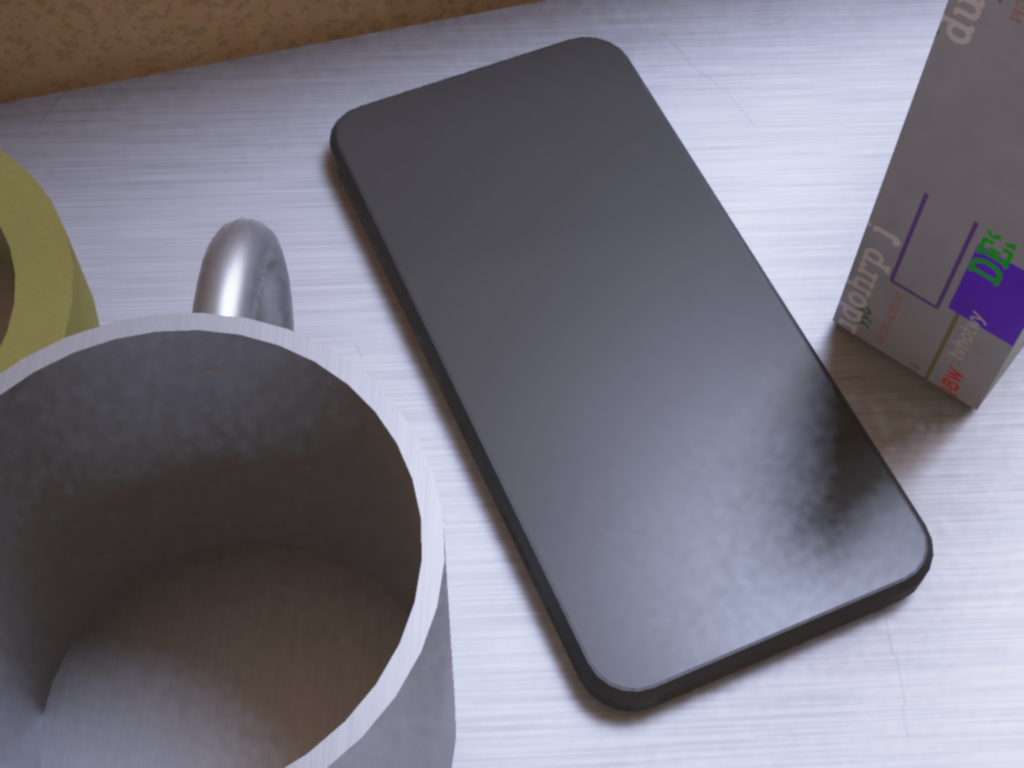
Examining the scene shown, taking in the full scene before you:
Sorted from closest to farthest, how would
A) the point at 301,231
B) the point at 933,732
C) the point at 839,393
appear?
the point at 933,732 < the point at 839,393 < the point at 301,231

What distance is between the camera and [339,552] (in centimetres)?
27.5

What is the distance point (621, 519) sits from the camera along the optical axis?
0.279 meters

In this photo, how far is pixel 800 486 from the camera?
283mm

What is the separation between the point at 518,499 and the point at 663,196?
79mm

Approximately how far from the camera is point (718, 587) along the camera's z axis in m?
0.272

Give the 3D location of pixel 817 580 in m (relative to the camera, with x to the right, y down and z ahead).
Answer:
(0.057, 0.036, 0.273)

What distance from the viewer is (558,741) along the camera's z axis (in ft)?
0.869

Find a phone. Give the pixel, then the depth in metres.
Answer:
(624, 374), 0.295 metres

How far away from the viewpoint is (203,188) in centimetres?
32.8

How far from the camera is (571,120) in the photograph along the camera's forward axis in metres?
0.329

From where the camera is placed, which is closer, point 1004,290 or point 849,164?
point 1004,290

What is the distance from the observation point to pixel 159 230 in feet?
1.057

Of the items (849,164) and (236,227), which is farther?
(849,164)

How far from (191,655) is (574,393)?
0.291ft

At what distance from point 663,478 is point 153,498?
0.313ft

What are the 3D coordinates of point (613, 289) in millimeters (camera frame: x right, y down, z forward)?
(21, -20, 305)

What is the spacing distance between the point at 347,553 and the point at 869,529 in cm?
9.8
